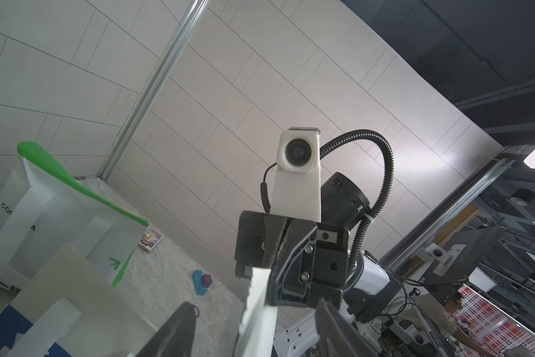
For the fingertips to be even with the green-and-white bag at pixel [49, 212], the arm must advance 192mm.
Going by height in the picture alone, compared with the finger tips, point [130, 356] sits lower.
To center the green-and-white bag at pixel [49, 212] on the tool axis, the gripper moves 305mm left and 72mm down.
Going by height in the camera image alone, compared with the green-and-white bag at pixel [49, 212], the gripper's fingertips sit lower.
